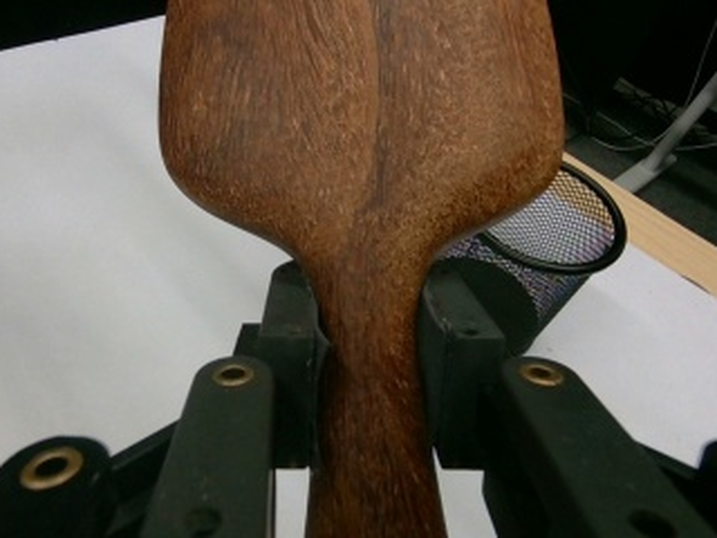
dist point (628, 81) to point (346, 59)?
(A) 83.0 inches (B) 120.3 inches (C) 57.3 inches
A
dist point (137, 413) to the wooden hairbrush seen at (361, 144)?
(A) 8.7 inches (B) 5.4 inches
A
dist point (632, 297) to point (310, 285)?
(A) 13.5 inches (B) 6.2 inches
A
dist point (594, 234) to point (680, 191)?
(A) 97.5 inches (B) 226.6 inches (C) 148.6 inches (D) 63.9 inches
D
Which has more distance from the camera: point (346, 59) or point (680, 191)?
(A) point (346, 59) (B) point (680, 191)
B
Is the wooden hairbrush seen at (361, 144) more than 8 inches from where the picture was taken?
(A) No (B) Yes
A
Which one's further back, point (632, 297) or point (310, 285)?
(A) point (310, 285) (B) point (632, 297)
B
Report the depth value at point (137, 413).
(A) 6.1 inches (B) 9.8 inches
B
